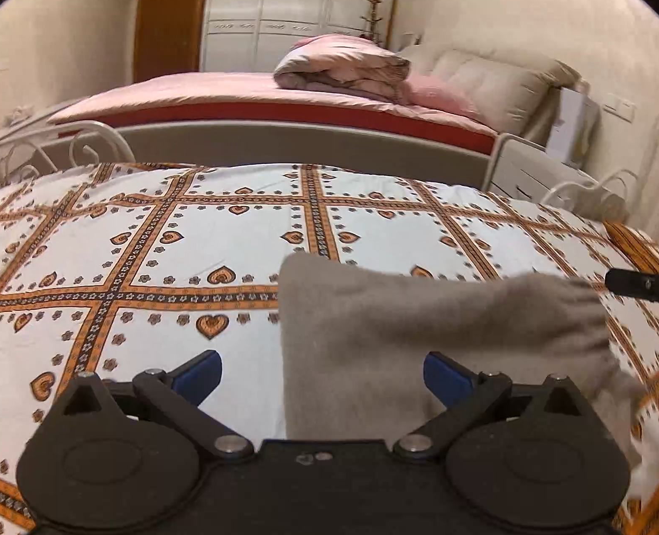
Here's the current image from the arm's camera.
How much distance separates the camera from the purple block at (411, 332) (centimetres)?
not in view
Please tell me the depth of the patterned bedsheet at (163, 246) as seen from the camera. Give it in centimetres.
29.2 cm
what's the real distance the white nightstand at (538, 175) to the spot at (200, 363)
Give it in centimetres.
116.7 cm
